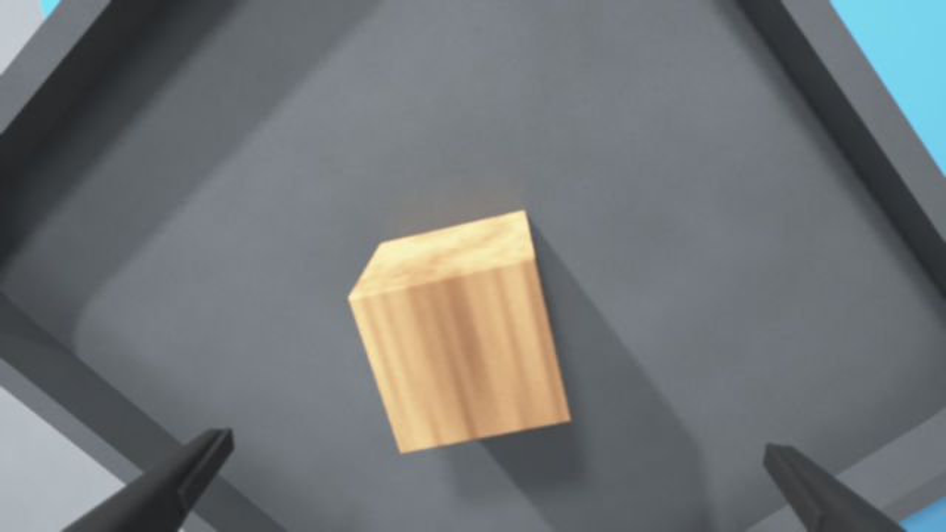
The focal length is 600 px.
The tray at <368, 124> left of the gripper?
Yes.
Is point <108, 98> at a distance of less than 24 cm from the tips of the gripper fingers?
Yes.
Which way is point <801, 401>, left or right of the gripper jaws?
Right.
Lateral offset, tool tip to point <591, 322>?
2.3 cm right.
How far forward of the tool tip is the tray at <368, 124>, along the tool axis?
4.4 cm.
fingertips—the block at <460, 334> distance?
2.0 cm.
